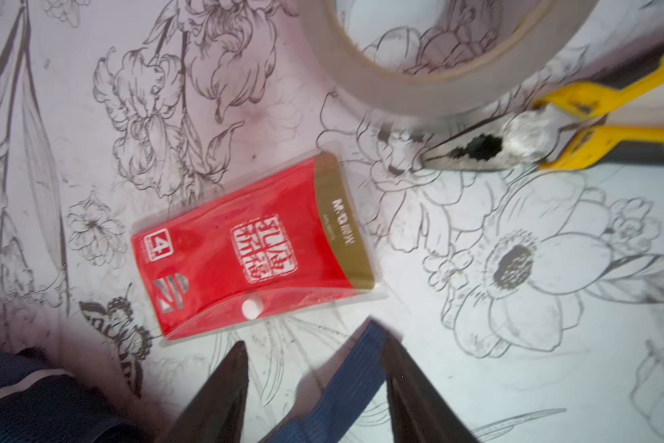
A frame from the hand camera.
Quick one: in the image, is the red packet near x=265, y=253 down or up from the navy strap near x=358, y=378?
Up
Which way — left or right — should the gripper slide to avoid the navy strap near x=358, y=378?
Left
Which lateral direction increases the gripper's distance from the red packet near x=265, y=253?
Right
